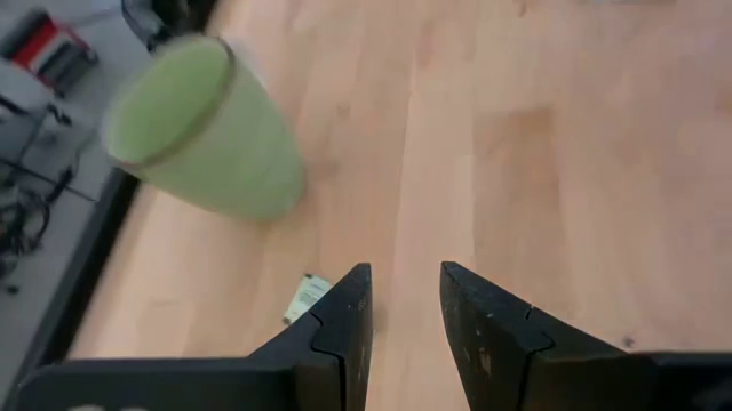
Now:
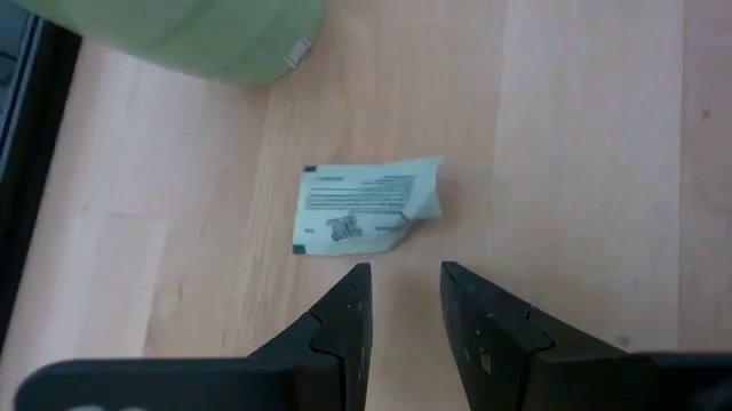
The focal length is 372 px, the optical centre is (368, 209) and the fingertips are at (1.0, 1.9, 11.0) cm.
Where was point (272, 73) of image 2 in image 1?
[272, 215]
